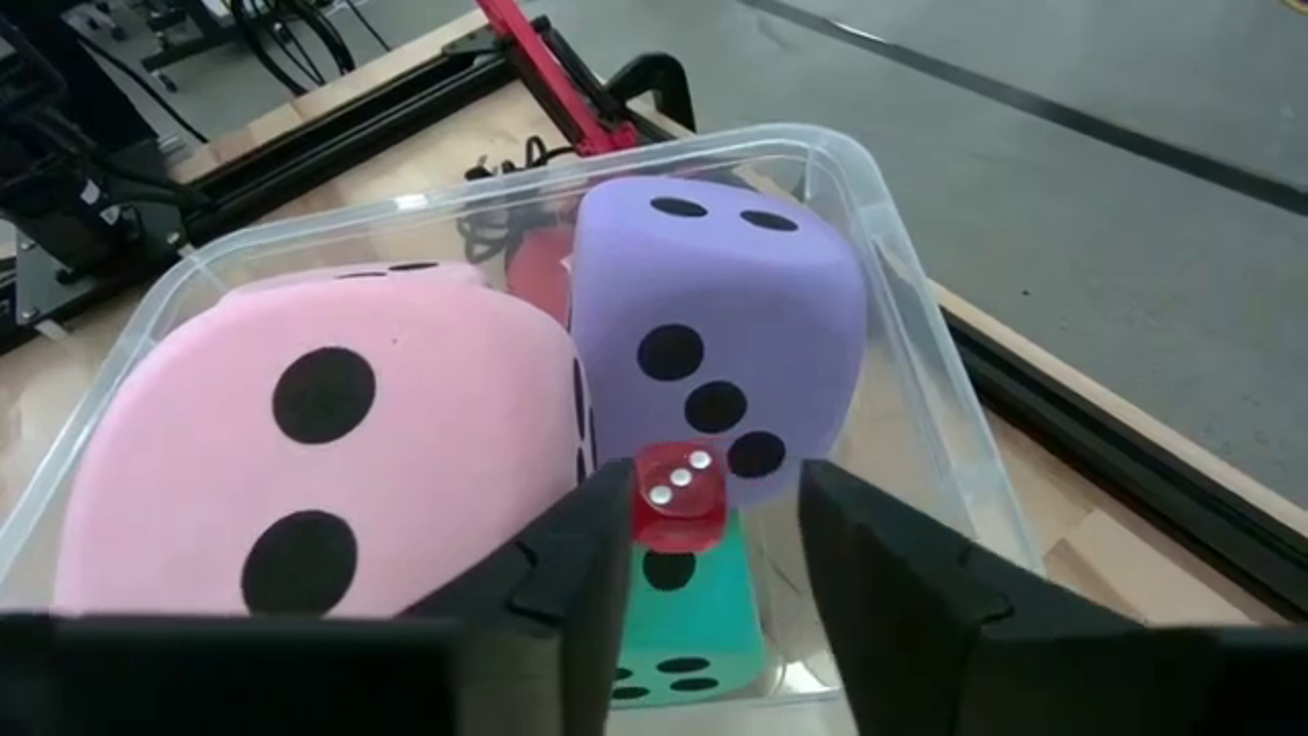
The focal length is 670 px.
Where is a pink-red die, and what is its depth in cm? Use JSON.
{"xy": [338, 440], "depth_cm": 10.4}
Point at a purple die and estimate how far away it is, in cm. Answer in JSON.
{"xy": [720, 299], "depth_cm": 16.3}
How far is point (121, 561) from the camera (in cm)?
9.7
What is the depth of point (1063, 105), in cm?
159.5
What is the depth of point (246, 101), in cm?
246.8
